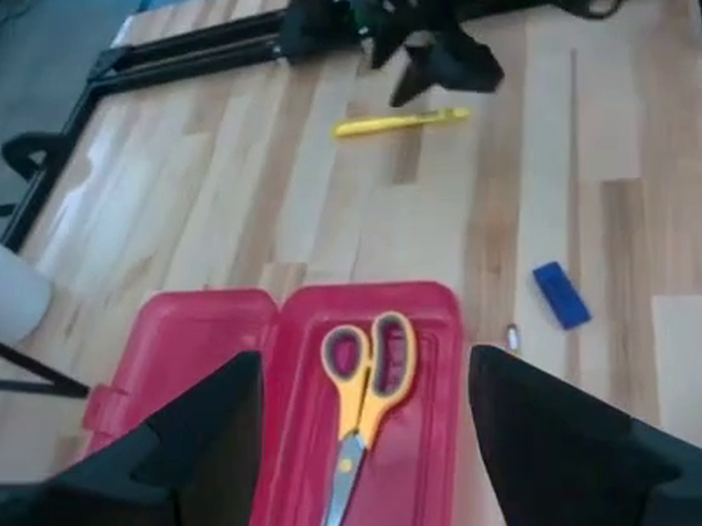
1. In the tool frame, what's the up-or-down component of the offset to the yellow-handled scissors seen at (359, 391) from the tool axis? Report lengths in millimeters.
down by 164
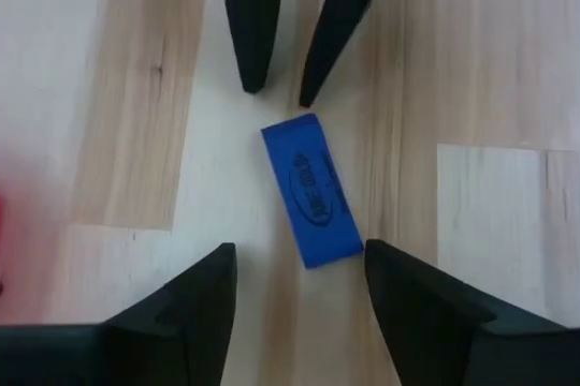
2. In the tool frame, what's the up-or-down component of the offset to the small blue eraser seen at (313, 192) from the tool axis? Report lengths in millimeters.
up by 19
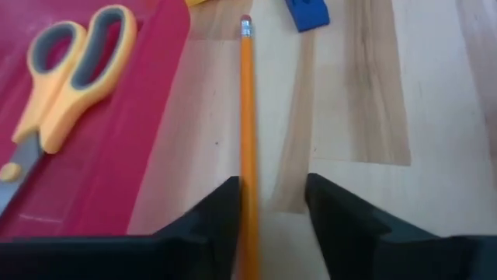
3. In the tool frame, what's the up-or-down component of the offset to the orange pencil seen at (248, 155) from the tool axis? Report lengths in millimeters.
up by 14
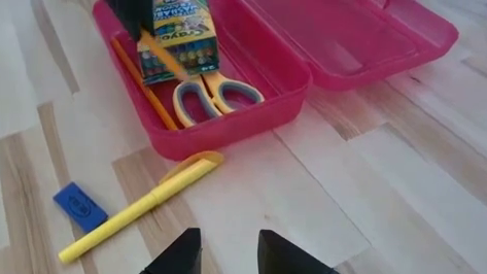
4. In the tool frame, what's the up-or-down component of the offset to the crayon box seen at (181, 35) from the tool axis? Report lengths in millimeters.
up by 76
